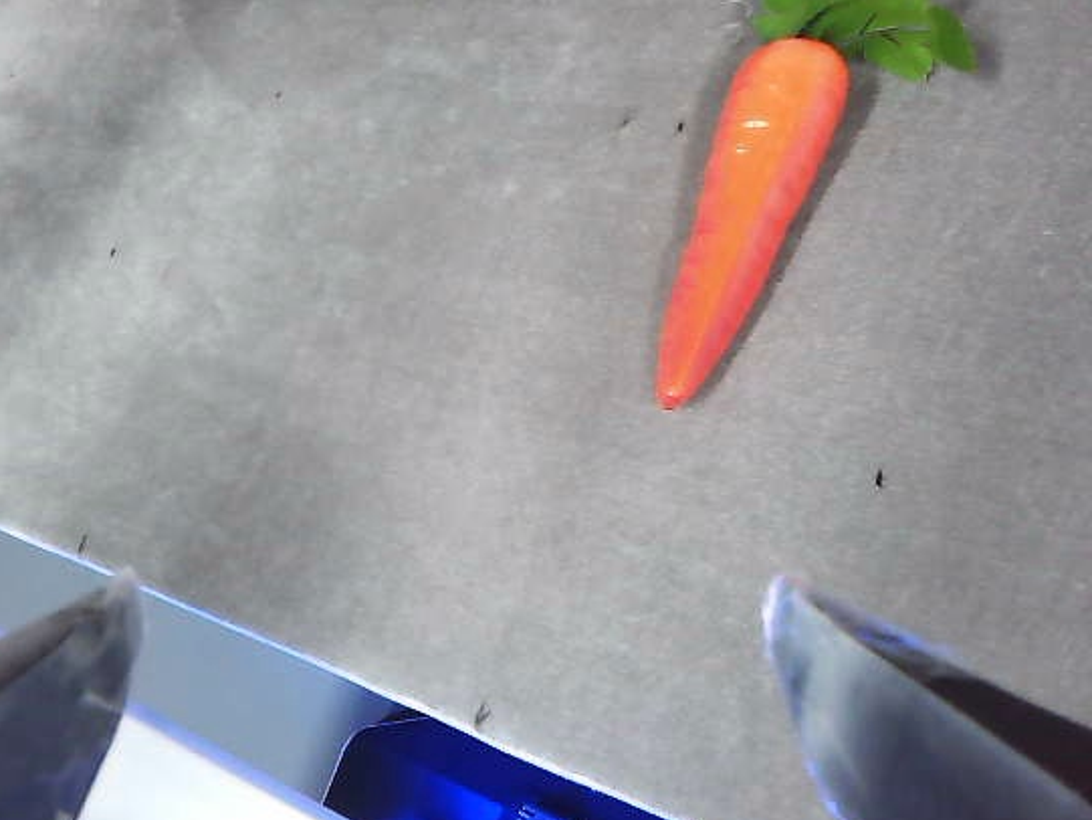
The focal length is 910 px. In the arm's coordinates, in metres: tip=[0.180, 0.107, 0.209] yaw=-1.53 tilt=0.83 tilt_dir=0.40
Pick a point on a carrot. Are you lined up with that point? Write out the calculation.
Carrot: pixel (749, 211)
Spot straight below the gripper: (675, 719)
Gap right in the picture ≈ 0.046 m
Gap up in the picture ≈ 0.169 m
Picture right, in the arm's axes = (cos(yaw), sin(yaw)) = (cos(-1.53), sin(-1.53)) = (0.041, -0.999)
Picture up, in the arm's axes = (-sin(yaw), cos(yaw)) = (0.999, 0.041)
Move = gap right × picture right + gap up × picture up = 0.046 × (0.041, -0.999) + 0.169 × (0.999, 0.041) = (0.171, -0.039) m
Target = tip + move = (0.180, 0.107) + (0.171, -0.039) = (0.351, 0.068) m
Length of the move = √(0.171² + (-0.039)²) = 0.175 m
Lined up (within 0.02 m)? 0.175 ≥ 0.02, so no
